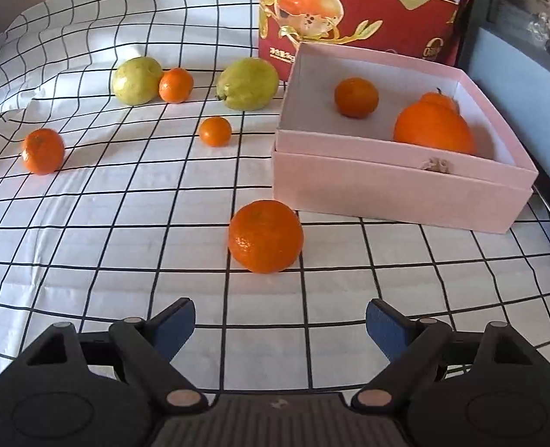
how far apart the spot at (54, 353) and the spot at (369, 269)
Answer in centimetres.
about 18.2 centimetres
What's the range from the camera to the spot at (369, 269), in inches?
about 8.0 inches
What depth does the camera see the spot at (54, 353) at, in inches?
about 2.7 inches
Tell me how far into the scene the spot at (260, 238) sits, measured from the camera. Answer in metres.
about 0.180 metres
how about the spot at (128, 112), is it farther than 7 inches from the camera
yes
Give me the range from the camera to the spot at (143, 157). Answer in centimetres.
about 28.4 centimetres
